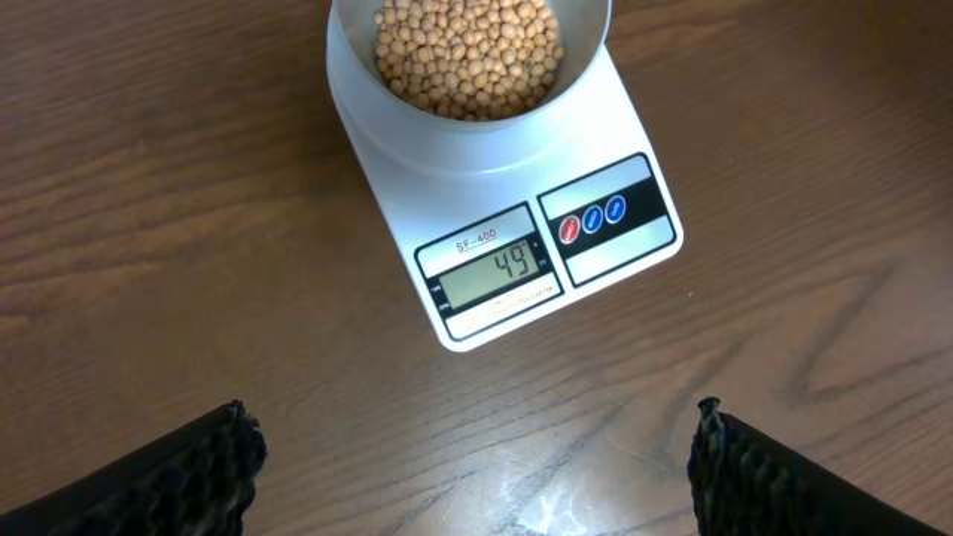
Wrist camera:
Which way is the display from the fingertips, left or right, and how far (cm)? Answer in JSON. Use signs: + is right.
=> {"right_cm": 1.3}
Sideways distance, fingertips to the scale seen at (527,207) (cm)? Answer in JSON. Use signs: + is right.
=> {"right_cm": 2.6}
